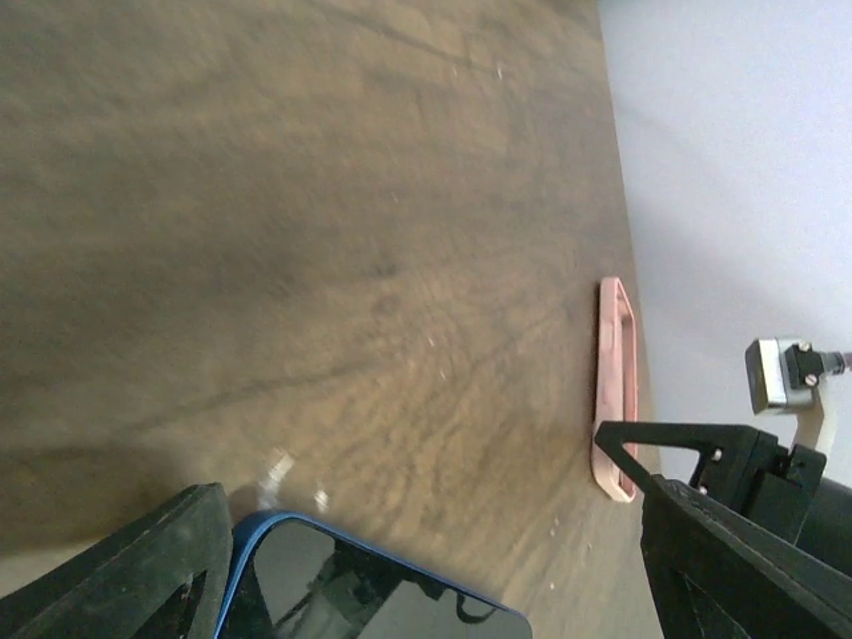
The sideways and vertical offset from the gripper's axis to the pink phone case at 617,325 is 136 mm to the right and 91 mm down.
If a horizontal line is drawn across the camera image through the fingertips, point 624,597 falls below it.
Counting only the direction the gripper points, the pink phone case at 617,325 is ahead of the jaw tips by 277 mm.
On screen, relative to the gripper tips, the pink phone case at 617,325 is higher.
